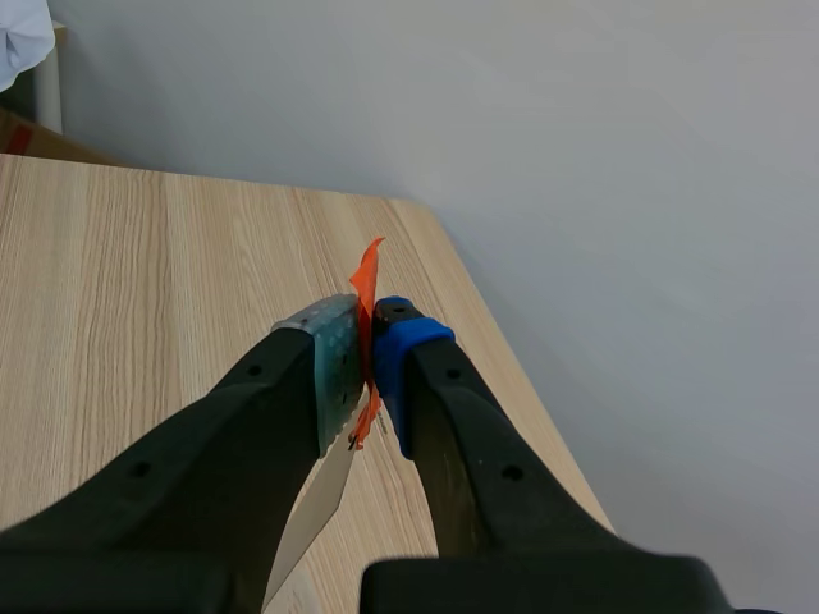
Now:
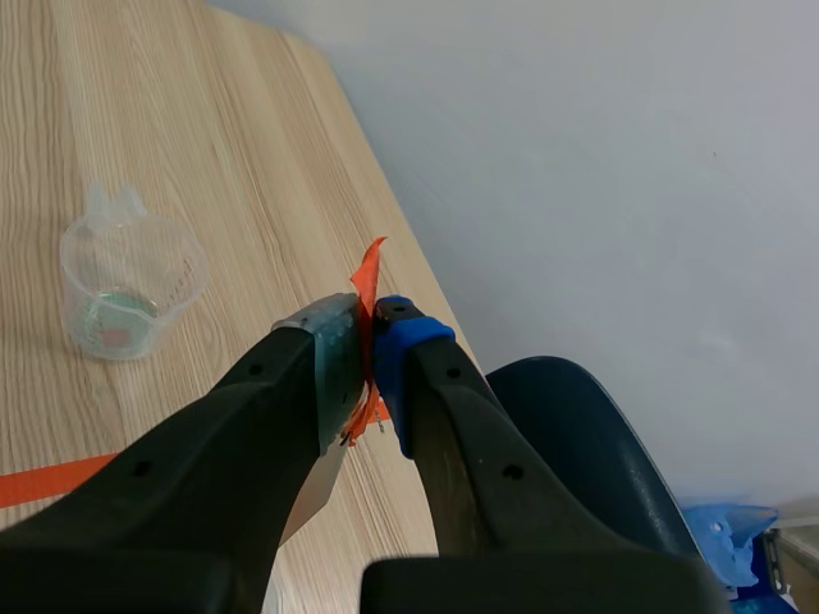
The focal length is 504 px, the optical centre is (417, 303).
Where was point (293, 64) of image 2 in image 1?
[403, 235]
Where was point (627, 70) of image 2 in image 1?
[801, 192]
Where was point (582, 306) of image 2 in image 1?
[761, 452]
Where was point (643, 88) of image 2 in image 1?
out of view
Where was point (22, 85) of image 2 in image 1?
[134, 341]
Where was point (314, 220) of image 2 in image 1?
hidden
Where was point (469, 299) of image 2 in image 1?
[612, 446]
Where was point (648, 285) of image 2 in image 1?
out of view
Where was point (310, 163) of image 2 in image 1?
hidden
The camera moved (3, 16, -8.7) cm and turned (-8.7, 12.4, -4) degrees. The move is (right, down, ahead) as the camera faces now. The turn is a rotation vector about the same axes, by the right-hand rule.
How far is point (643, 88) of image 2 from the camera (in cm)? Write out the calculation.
Same point in image 1: out of view, so can't triangulate
Depth by eye: about 83.3 cm
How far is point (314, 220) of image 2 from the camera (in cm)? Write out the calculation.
Same point in image 1: hidden, so can't triangulate
Depth by eye: about 60.3 cm
